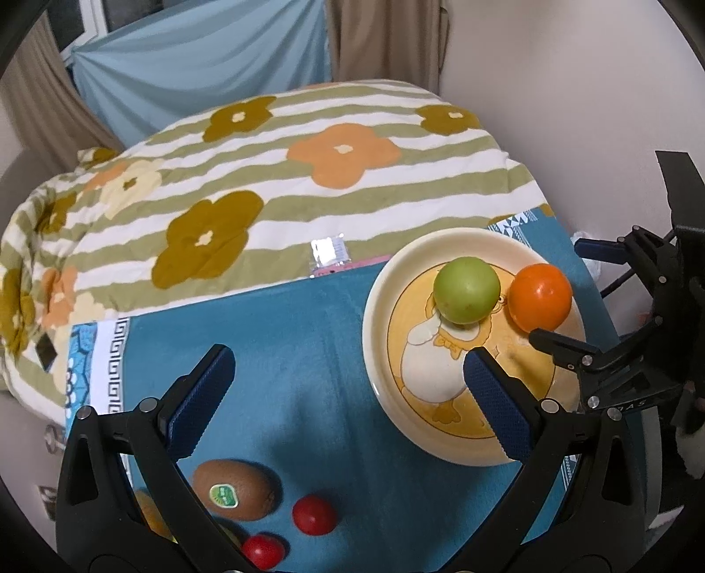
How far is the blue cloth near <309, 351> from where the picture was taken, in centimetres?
Approximately 21.1 cm
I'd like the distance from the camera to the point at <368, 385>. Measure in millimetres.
Approximately 194 mm
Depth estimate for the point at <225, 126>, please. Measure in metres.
Approximately 0.770 m
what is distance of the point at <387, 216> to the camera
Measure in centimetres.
Approximately 54.3 cm
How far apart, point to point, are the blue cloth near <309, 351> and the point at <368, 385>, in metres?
Approximately 0.054 m
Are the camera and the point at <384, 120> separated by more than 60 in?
No
